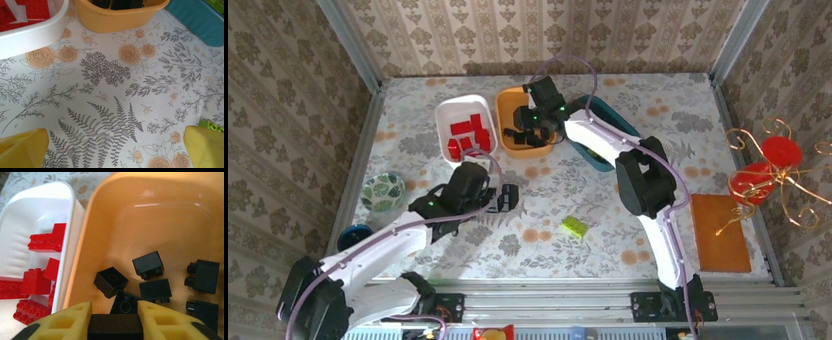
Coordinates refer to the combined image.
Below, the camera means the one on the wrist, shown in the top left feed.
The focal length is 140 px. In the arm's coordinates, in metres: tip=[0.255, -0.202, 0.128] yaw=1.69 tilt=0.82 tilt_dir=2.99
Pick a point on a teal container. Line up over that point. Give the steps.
Teal container: at (196, 17)
Where the gripper would land: (94, 132)
Gap right in the picture ≈ 0.188 m
Gap up in the picture ≈ 0.211 m
Picture right, in the arm's axes = (cos(yaw), sin(yaw)) = (cos(1.69), sin(1.69)) = (-0.119, 0.993)
Picture up, in the arm's axes = (-sin(yaw), cos(yaw)) = (-0.993, -0.119)
Move = gap right × picture right + gap up × picture up = 0.188 × (-0.119, 0.993) + 0.211 × (-0.993, -0.119) = (-0.232, 0.162) m
Target = tip + move = (0.255, -0.202) + (-0.232, 0.162) = (0.023, -0.040) m
Distance to move = √((-0.232)² + 0.162²) = 0.283 m
Lined up before moving (within 0.02 m)? 0.283 ≥ 0.02, so no
